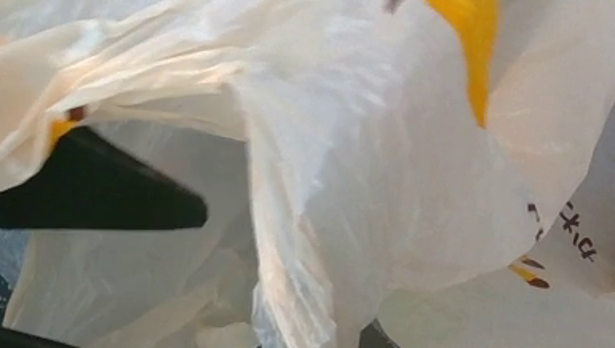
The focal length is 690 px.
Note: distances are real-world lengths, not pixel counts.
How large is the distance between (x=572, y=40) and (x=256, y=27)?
4.76 inches

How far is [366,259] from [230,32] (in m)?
0.049

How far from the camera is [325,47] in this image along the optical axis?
11.6 centimetres

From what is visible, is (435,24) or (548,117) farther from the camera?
(548,117)

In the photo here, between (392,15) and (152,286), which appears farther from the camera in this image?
(152,286)

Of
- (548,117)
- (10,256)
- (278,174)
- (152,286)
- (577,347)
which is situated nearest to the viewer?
(278,174)

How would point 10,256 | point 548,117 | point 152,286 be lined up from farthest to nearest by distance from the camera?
point 10,256
point 152,286
point 548,117

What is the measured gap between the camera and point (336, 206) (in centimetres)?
10.1

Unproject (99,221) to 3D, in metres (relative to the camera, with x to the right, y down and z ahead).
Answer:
(-0.074, 0.017, 0.248)

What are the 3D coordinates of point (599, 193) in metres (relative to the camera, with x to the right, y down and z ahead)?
(0.128, 0.009, 0.297)

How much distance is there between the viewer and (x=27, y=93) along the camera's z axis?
0.480 ft

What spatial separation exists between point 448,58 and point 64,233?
0.183 metres

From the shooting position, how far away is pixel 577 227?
0.949ft

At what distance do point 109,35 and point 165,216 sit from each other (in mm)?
122

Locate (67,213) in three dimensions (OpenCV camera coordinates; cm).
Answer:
(-8.4, 1.4, 24.5)

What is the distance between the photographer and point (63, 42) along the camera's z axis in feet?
0.459

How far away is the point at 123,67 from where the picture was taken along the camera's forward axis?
135 millimetres

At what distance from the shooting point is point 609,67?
0.204m

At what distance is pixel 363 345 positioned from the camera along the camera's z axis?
101 mm

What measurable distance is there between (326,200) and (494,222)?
0.062 meters

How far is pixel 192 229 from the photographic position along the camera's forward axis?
0.256m

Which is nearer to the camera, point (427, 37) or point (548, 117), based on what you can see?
point (427, 37)
